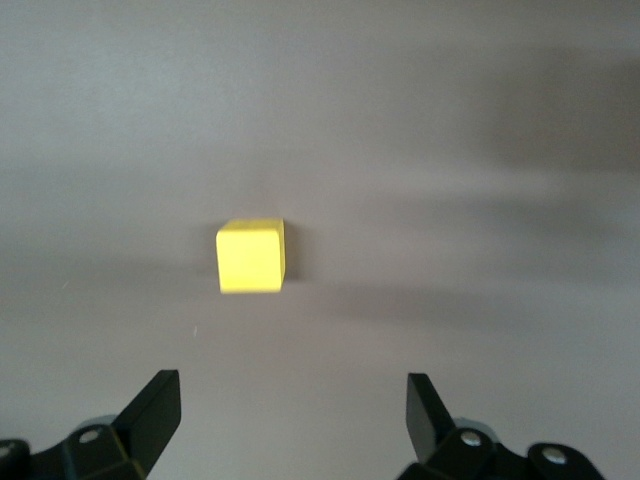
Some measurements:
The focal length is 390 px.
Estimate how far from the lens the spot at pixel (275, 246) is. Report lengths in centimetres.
30.5 cm
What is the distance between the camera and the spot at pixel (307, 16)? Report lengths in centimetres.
30.8 cm
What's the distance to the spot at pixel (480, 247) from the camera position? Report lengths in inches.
14.0 in
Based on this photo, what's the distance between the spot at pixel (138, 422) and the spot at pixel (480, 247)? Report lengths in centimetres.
31.6 cm
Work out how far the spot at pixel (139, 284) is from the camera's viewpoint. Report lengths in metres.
0.368 m
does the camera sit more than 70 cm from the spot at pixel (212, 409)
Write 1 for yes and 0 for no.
0
